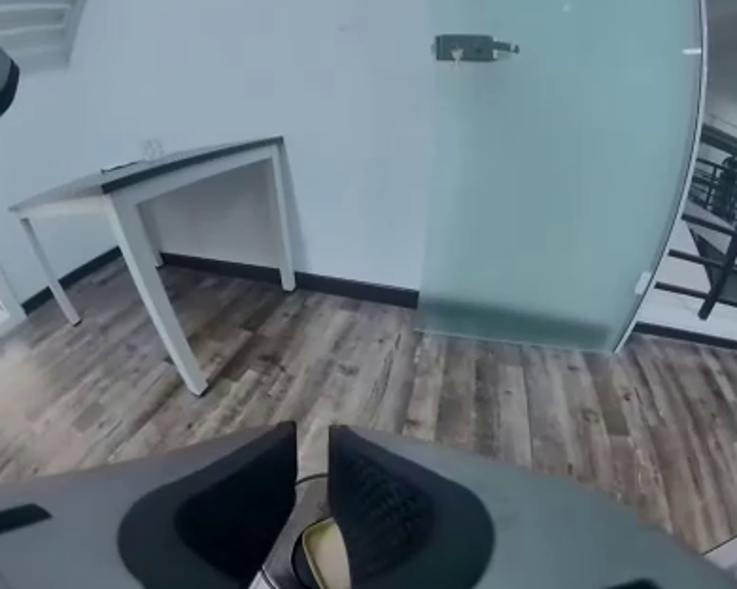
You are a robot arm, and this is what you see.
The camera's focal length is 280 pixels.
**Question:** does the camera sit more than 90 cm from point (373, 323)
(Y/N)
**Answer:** Y.

